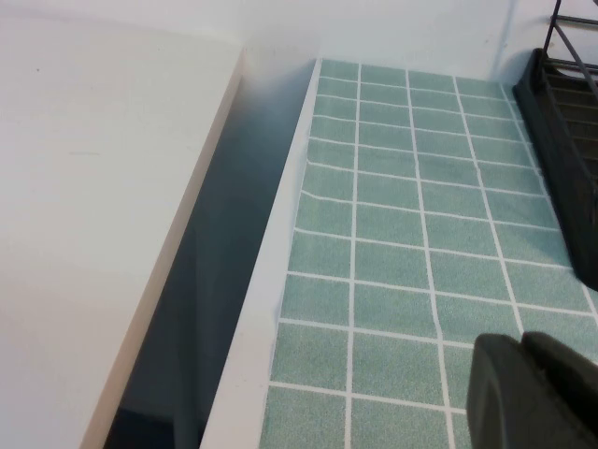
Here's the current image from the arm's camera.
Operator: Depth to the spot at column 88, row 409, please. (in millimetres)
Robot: About 278 mm.
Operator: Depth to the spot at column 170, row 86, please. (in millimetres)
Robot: About 549 mm.
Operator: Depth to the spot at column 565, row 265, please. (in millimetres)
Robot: About 397 mm.
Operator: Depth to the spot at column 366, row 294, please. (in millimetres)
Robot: About 363 mm.
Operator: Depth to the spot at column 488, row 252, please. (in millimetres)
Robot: About 403 mm.
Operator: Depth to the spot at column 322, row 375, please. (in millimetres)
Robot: About 312 mm.
